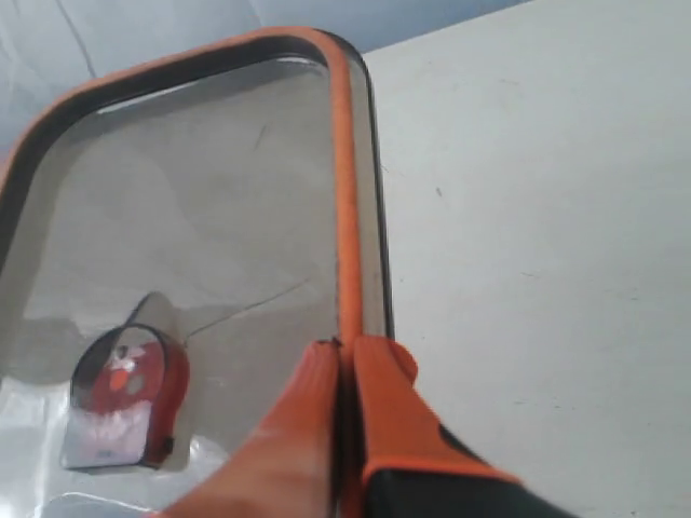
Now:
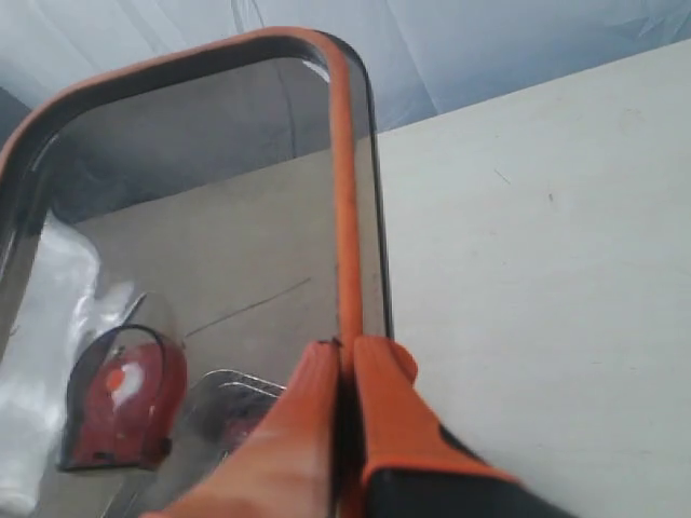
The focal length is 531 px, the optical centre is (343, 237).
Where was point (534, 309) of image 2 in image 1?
[444, 338]
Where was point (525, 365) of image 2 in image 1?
[444, 412]
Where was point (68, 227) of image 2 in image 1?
out of view
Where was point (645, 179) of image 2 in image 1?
[535, 169]
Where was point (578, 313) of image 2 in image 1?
[491, 341]
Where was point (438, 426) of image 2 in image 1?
on the gripper
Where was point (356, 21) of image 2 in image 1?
out of view
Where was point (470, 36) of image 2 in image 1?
out of view
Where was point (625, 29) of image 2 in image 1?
out of view
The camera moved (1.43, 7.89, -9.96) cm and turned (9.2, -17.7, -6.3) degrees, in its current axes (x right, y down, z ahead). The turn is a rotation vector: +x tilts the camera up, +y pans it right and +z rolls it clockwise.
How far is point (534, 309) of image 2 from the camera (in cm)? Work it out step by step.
In image 1: (444, 338)
Lens distortion: small
Corrected for the turn = (444, 338) rotated by (-9.2, 17.7, 6.3) degrees = (622, 471)
Shift in y = 471 - 309 = 162 px
Pixels from centre = 471 - 237 = 234 px
Depth = (focal length * move down - pixels from centre * move ahead) / shift = (531 * 7.89 - 234 * (-9.96)) / 162 = (4189.59 - (-2330.64)) / 162 = 6520.23 / 162 = 40.2 cm
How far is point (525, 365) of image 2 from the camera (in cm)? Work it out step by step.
In image 1: (444, 412)
Lens distortion: small
Corrected for the turn = (444, 412) rotated by (-9.2, 17.7, 6.3) degrees = (617, 563)
Shift in y = 563 - 365 = 198 px
Pixels from centre = 563 - 237 = 326 px
Depth = (focal length * move down - pixels from centre * move ahead) / shift = (531 * 7.89 - 326 * (-9.96)) / 198 = (4189.59 - (-3246.96)) / 198 = 7436.55 / 198 = 37.6 cm
